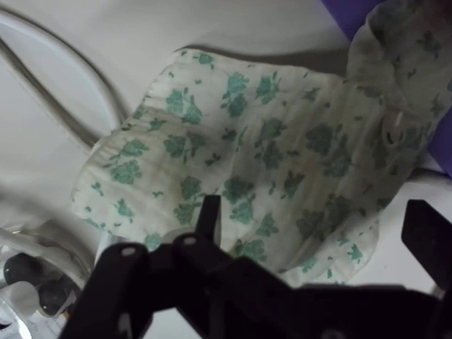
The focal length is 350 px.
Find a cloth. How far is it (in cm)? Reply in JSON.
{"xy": [267, 151], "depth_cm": 17.2}
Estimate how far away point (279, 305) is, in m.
0.08
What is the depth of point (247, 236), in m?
0.18
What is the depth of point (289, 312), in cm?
7.6
